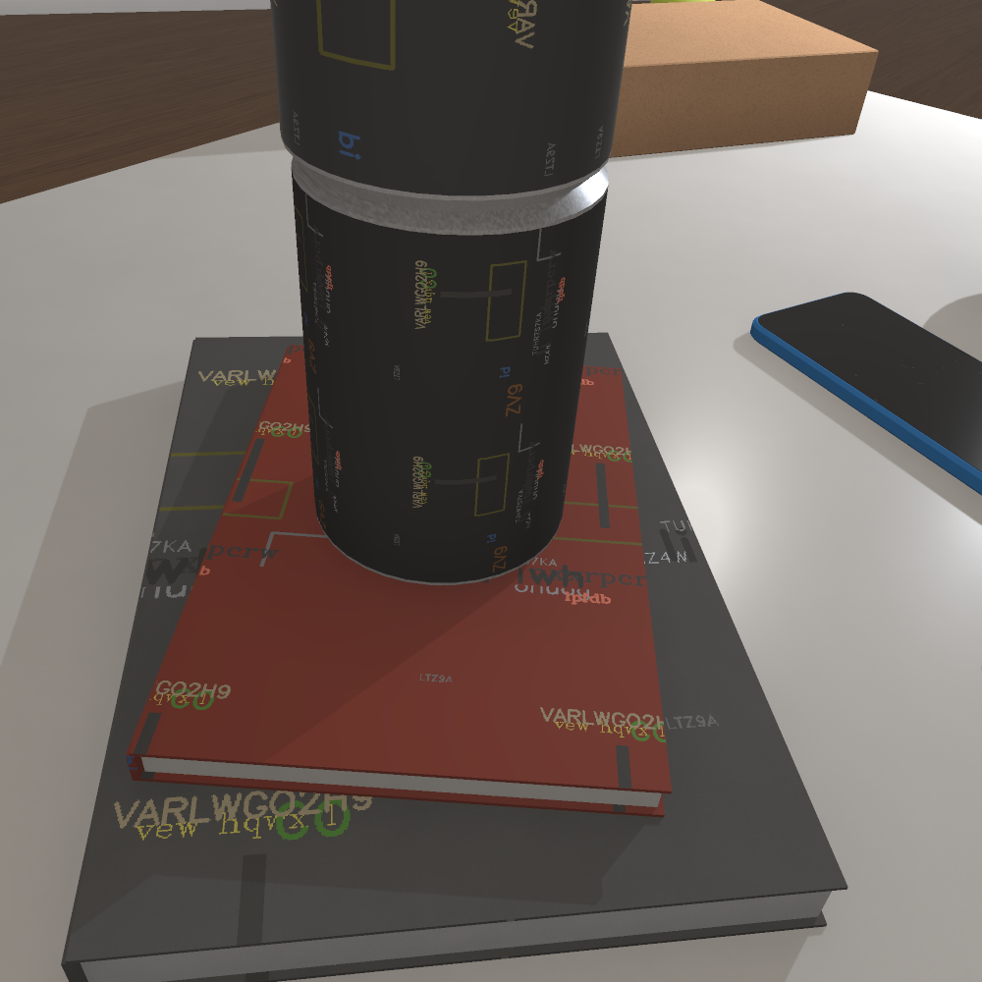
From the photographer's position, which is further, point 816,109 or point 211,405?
point 816,109

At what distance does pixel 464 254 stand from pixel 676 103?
0.467 meters

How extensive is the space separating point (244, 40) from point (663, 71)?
2.824m

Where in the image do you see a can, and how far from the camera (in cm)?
(443, 374), 22.1 cm

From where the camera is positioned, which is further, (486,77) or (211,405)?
(211,405)

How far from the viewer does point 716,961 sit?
0.221m

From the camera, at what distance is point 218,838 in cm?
21.8

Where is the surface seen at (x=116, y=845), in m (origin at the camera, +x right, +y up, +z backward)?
(-0.083, -0.079, -0.215)

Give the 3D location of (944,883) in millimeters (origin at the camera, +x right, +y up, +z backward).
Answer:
(112, -97, -239)

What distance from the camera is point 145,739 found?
22.4cm

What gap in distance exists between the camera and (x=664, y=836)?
225mm

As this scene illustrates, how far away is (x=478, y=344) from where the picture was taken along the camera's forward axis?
21.7 centimetres

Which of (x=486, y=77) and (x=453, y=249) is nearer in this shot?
(x=486, y=77)

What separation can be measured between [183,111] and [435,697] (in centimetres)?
259.5

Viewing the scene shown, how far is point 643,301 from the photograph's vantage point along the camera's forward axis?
46.7cm

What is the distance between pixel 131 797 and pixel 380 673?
64mm

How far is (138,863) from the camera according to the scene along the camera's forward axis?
0.695 ft

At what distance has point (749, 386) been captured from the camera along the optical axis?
1.356 feet
